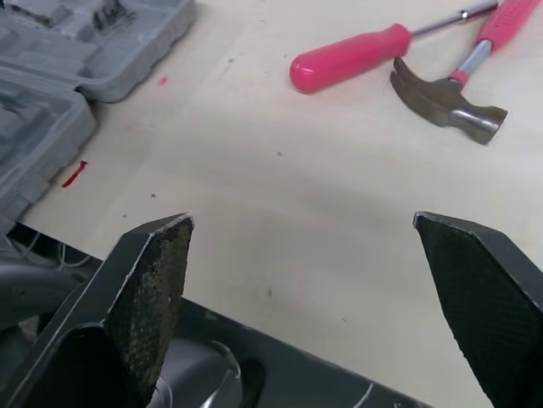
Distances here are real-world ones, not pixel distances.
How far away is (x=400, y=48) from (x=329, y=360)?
197mm

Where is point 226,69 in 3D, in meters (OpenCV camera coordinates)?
(-0.033, -0.098, 0.243)

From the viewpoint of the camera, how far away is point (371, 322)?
0.457ft

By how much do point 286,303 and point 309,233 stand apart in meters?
0.037

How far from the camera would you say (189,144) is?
0.678 ft

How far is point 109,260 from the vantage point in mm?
66

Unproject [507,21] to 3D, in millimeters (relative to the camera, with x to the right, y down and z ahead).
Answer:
(159, -122, 221)

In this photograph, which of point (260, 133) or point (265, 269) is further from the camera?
point (260, 133)

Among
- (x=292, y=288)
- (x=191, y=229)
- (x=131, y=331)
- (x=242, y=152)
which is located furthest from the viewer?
(x=242, y=152)

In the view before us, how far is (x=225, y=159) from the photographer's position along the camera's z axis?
0.198 meters

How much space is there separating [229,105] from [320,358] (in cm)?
16.2

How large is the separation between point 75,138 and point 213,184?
0.309ft

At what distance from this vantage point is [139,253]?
66 millimetres

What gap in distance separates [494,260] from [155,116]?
210mm

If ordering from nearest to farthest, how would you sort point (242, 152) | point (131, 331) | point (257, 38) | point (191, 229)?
1. point (131, 331)
2. point (191, 229)
3. point (242, 152)
4. point (257, 38)

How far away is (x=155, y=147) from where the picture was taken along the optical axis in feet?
0.679

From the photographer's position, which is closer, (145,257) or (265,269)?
(145,257)

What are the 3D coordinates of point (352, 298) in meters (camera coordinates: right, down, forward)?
(0.036, 0.042, 0.147)

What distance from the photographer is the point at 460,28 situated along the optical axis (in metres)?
0.243

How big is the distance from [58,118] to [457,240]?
0.766ft

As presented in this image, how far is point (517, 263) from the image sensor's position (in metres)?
0.064

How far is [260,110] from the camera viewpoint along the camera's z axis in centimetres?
21.8
